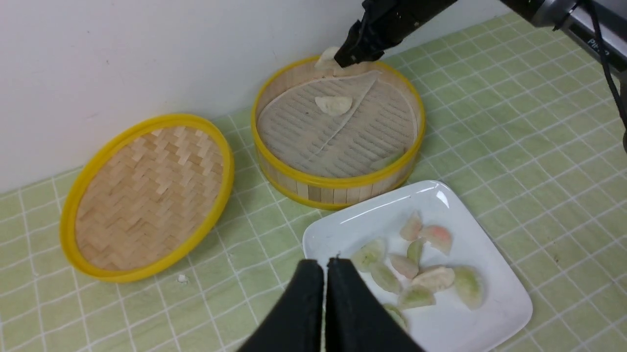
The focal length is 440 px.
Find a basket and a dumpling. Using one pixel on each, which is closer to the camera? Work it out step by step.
Basket: at (144, 206), depth ≈ 63.1 cm
Dumpling: at (436, 277), depth ≈ 55.2 cm
Compare the depths: 55.2 < 63.1
Closer: dumpling
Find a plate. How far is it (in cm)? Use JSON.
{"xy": [449, 328], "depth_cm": 53.7}
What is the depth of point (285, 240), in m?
0.613
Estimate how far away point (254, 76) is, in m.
0.720
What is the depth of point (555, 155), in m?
0.689
